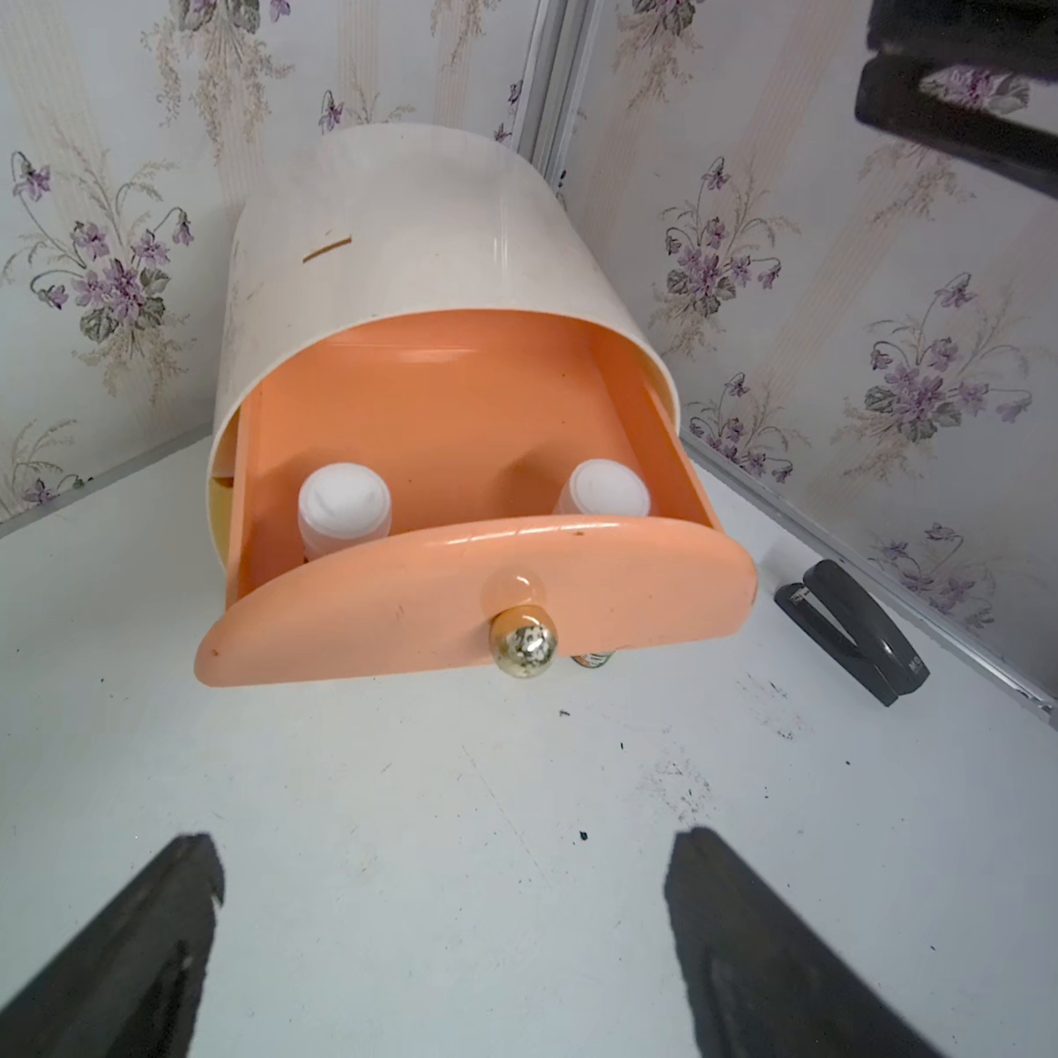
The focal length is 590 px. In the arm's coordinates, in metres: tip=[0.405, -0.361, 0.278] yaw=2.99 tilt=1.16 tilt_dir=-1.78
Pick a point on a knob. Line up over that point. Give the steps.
Knob: pixel (522, 641)
Where the gripper would land: (370, 986)
Offset right in the picture ≈ 0.033 m
Offset up in the picture ≈ 0.073 m
Picture right, in the arm's axes = (cos(yaw), sin(yaw)) = (cos(2.99), sin(2.99)) = (-0.989, 0.151)
Picture up, in the arm's axes = (-sin(yaw), cos(yaw)) = (-0.151, -0.989)
Move = offset right * picture right + offset up * picture up = 0.033 * (-0.989, 0.151) + 0.073 * (-0.151, -0.989) = (-0.044, -0.067) m
Goal = tip + move = (0.405, -0.361) + (-0.044, -0.067) = (0.361, -0.428) m
Length of the move = sqrt((-0.044)^2 + (-0.067)^2) = 0.080 m
Lined up before moving (within 0.02 m)? 0.080 >= 0.02, so no
